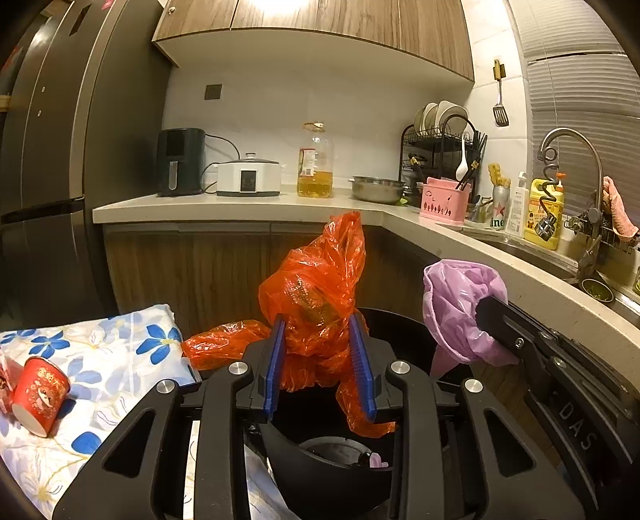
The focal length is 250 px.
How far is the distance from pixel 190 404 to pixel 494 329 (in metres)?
0.14

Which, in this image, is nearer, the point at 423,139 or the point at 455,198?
the point at 455,198

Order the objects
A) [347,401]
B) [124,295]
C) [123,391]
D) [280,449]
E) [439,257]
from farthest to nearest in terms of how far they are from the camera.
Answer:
[124,295], [439,257], [123,391], [280,449], [347,401]

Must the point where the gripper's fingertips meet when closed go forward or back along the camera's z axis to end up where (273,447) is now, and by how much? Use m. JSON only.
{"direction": "forward", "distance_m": 0.022}

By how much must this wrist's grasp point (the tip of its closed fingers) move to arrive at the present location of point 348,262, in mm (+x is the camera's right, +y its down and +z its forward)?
(19, -34, 23)

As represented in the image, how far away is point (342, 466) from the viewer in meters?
0.11

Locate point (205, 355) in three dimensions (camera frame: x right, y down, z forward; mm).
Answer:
(-61, 50, 116)

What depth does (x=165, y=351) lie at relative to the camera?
289 millimetres

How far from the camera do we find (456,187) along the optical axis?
64.5 cm

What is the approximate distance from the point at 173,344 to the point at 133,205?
0.56 meters

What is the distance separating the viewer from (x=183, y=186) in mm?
868

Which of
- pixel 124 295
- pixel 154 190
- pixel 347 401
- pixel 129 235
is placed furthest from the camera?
pixel 154 190

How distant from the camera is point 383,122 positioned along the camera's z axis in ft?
3.80

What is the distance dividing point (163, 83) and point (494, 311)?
4.788 ft

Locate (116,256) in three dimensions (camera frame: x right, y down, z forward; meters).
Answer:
(-0.689, -0.019, 0.636)

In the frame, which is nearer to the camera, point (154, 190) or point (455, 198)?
point (455, 198)

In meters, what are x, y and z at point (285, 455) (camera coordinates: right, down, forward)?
(-0.025, 0.146, 0.143)

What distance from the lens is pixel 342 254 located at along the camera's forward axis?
15.3cm

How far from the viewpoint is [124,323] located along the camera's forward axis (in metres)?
0.33

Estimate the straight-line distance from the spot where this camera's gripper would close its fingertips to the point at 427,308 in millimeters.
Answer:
66

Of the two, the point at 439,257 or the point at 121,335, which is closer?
the point at 121,335

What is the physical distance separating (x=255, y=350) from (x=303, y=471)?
0.13 m

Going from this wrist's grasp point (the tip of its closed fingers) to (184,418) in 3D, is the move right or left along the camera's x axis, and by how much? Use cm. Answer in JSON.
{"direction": "left", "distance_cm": 4.3}

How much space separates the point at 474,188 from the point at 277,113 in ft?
3.33

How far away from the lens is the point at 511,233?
2.258 feet

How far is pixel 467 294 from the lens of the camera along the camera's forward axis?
0.12 m

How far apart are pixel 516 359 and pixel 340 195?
3.929 ft
